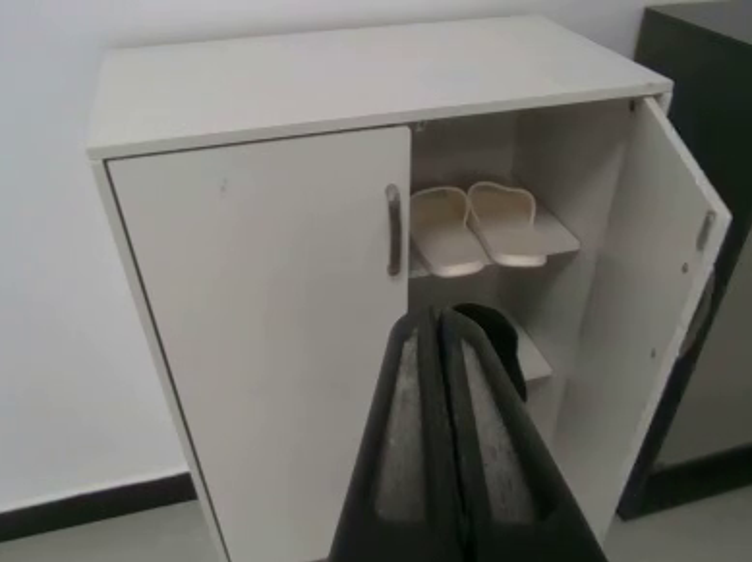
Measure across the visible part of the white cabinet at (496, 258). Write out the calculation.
True size: about 60.5 cm
Edge pixels: (150, 344), (719, 203)
Size in pixels = sqrt((719 - 150)^2 + (344 - 203)^2) = 586 px
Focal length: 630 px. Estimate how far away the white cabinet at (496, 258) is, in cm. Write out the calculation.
Depth = focal length * true size / size in pixels = 630 * 60.5 / 586 = 65.0 cm
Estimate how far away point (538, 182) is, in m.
0.954
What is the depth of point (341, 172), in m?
0.609
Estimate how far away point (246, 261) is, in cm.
64.0
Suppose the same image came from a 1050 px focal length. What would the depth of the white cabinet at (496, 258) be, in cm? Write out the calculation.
Depth = focal length * true size / size in pixels = 1050 * 60.5 / 586 = 108.4 cm
